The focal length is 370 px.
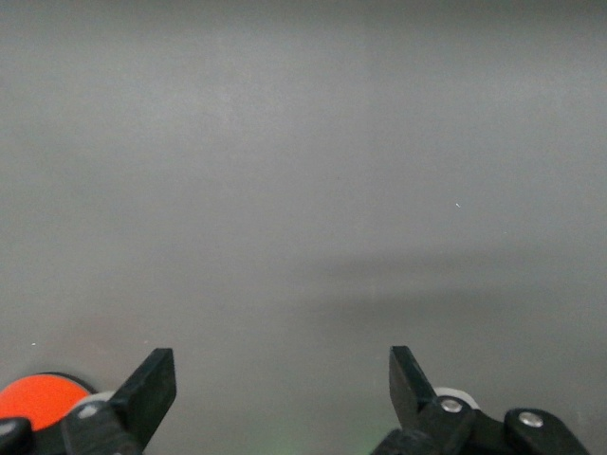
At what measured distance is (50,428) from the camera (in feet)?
0.344

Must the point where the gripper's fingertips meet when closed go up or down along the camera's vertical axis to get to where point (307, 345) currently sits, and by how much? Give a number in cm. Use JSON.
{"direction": "down", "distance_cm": 12.6}

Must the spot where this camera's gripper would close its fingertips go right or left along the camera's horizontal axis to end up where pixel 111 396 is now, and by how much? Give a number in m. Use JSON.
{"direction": "left", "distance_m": 0.052}

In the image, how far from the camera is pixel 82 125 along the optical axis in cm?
54.0

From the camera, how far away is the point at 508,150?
0.557m

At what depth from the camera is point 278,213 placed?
0.567 meters

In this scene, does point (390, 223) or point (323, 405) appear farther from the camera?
point (323, 405)

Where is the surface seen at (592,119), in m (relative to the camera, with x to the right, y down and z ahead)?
(0.432, -0.169, 0.551)

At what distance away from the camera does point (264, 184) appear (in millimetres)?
560

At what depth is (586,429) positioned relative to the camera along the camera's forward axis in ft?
2.101

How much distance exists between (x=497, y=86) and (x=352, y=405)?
55.8cm

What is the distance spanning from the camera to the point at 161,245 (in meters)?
0.573

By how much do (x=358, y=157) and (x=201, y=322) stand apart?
0.362m

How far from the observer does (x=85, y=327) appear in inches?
23.42

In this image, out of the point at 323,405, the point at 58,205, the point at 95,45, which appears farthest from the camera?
the point at 323,405

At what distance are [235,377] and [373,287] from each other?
275 mm

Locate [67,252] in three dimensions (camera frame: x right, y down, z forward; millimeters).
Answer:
(-375, 33, 573)

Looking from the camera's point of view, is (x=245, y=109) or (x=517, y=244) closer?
(x=245, y=109)

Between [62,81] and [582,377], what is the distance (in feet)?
3.138

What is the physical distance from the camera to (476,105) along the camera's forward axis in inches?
21.45

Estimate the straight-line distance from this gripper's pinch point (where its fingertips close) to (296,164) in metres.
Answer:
0.424

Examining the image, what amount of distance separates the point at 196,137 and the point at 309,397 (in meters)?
0.461

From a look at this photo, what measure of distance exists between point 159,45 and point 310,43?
0.711ft

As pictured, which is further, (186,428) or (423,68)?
(186,428)

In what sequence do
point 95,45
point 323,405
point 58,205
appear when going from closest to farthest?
point 95,45 < point 58,205 < point 323,405

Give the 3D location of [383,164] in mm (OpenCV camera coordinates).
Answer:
(117, -102, 557)

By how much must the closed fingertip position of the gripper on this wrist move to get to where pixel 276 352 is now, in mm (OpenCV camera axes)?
(-39, 137, 443)
